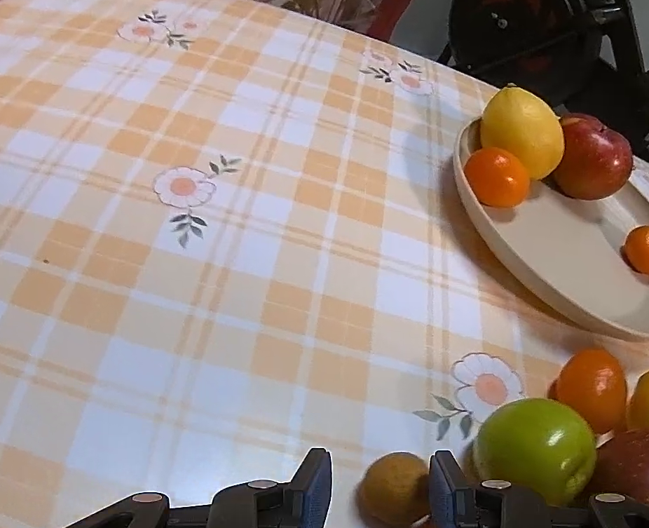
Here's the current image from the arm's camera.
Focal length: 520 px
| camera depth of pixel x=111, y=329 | 19.4 cm |
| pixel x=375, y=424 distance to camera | 19.9 cm |
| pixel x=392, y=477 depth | 16.1 cm |
